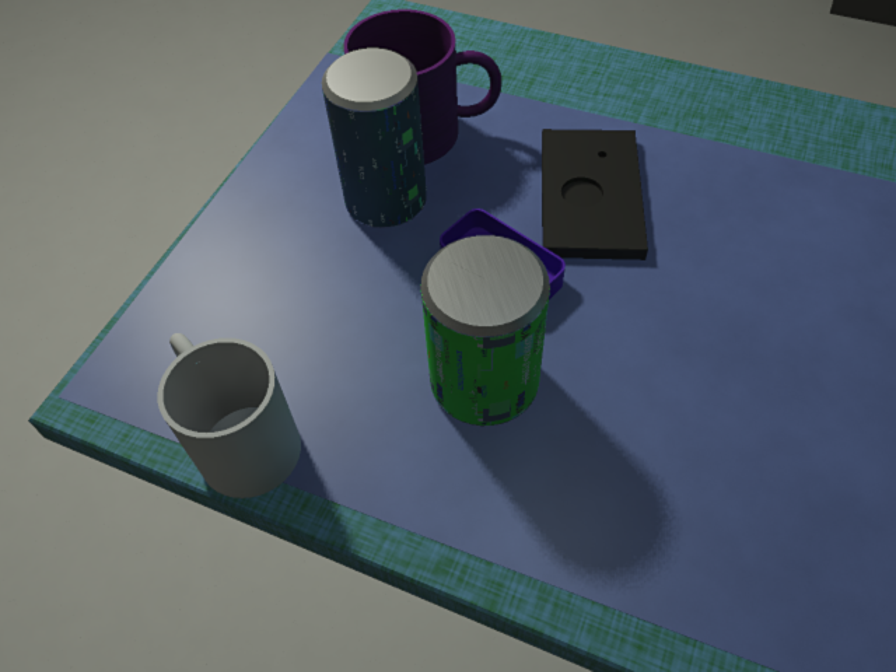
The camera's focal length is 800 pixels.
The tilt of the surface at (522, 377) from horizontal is 90°.
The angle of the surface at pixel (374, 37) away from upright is 0°.
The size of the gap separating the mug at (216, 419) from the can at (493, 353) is 92 millimetres.
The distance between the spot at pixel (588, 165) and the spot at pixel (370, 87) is 200 millimetres.
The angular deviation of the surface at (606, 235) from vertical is 90°.
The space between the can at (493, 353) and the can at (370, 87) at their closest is 118 millimetres.
